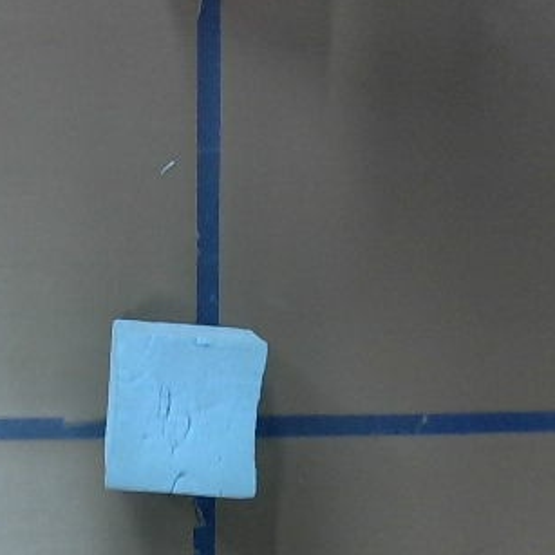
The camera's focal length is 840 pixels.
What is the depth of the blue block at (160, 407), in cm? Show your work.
Actual size ≈ 5.6 cm
Edge pixels: (109, 404), (255, 414)
Size in pixels = sqrt((255 - 109)^2 + (414 - 404)^2) = 146 px
Distance = focal length * actual size / size in pixels = 840 * 5.6 / 146 = 32.2 cm
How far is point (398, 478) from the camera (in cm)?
39.1
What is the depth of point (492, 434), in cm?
39.0
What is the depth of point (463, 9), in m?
0.36
